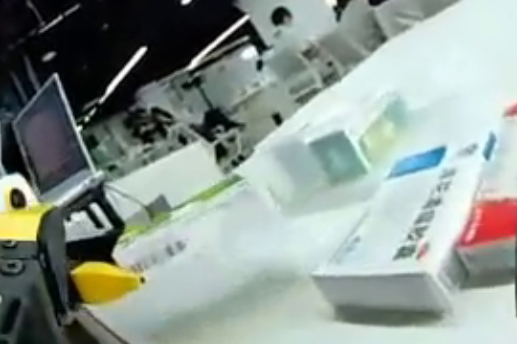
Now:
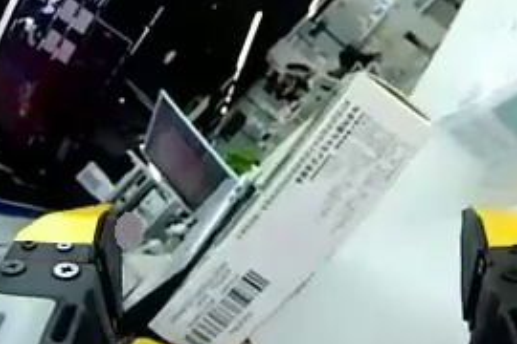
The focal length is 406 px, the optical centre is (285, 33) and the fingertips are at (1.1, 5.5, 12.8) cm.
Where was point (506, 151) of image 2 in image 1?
[314, 178]
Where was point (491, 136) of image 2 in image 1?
[304, 163]
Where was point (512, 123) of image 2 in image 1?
[320, 157]
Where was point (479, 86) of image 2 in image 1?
[306, 126]
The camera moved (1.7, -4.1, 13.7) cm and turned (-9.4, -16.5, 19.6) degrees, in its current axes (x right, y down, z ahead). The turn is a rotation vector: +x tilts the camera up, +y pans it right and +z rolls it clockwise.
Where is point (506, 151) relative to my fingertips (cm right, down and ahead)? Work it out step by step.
In image 1: (314, 178)
Lens distortion: too large to triangulate
Depth by eye ≈ 27.3 cm
Right of the camera ≈ 17.2 cm
Down from the camera ≈ 9.3 cm
Offset = (right, down, depth) - fingertips = (17.2, 9.3, 27.3) - (1.1, 5.5, 12.8) = (16.1, 3.8, 14.5) cm
Between the fingers? no
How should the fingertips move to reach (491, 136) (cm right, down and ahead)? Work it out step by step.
In image 1: (304, 163)
Lens distortion: too large to triangulate
Depth by eye ≈ 27.3 cm
Right of the camera ≈ 15.6 cm
Down from the camera ≈ 7.9 cm
Offset = (right, down, depth) - fingertips = (15.6, 7.9, 27.3) - (1.1, 5.5, 12.8) = (14.5, 2.4, 14.5) cm
Between the fingers? no
